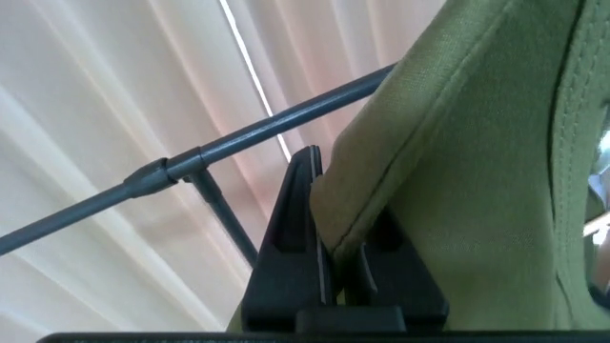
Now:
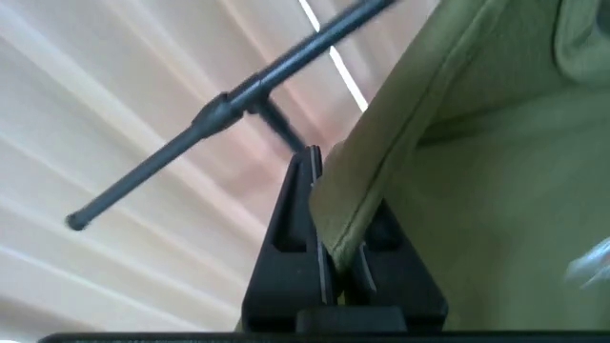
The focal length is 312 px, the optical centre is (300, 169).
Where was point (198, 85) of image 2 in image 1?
[136, 129]
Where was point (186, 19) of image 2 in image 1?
[136, 68]
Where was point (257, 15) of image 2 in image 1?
[208, 79]
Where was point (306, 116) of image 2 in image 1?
[240, 174]
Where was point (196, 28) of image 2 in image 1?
[145, 78]
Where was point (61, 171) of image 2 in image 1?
out of view
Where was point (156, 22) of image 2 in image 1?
[104, 65]
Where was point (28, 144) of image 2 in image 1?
out of view
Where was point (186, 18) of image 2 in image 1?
[136, 68]
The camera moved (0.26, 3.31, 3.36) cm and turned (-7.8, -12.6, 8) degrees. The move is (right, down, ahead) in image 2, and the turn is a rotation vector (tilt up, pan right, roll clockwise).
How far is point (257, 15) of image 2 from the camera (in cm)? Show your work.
In image 1: (208, 79)
Lens distortion: small
Corrected for the turn = (208, 79) rotated by (7.8, 12.6, -8) degrees = (262, 45)
Disparity in y = 45 - 15 = 30 px
Pixels from centre = 45 - 169 = -124 px
Depth = (focal length * move down - pixels from centre * move ahead) / disparity = (312 * 3.31 - (-124) * 3.36) / 30 = (1032.72 - (-416.64)) / 30 = 1449.36 / 30 = 48.3 cm
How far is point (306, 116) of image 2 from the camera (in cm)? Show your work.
In image 1: (240, 174)
Lens distortion: small
Corrected for the turn = (240, 174) rotated by (7.8, 12.6, -8) degrees = (307, 135)
Disparity in y = 135 - 116 = 19 px
Pixels from centre = 135 - 169 = -34 px
Depth = (focal length * move down - pixels from centre * move ahead) / disparity = (312 * 3.31 - (-34) * 3.36) / 19 = (1032.72 - (-114.24)) / 19 = 1146.96 / 19 = 60.4 cm
